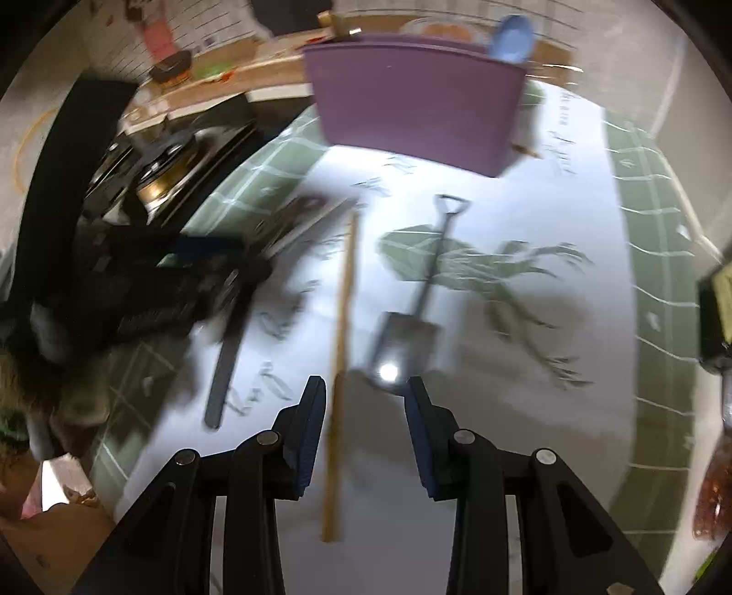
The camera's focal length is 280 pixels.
the spot at pixel (227, 242) camera depth: 0.175 metres
sensor-to-spot at pixel (361, 309) distance: 0.164 metres
the spot at pixel (539, 522)–the spot at pixel (227, 242) distance: 0.215 metres
front-most of the spot at pixel (217, 332), the spot at pixel (539, 522): the spot at pixel (539, 522)
camera depth of the spot at pixel (519, 385): 0.135 metres
the spot at pixel (517, 375) depth value: 0.137 metres
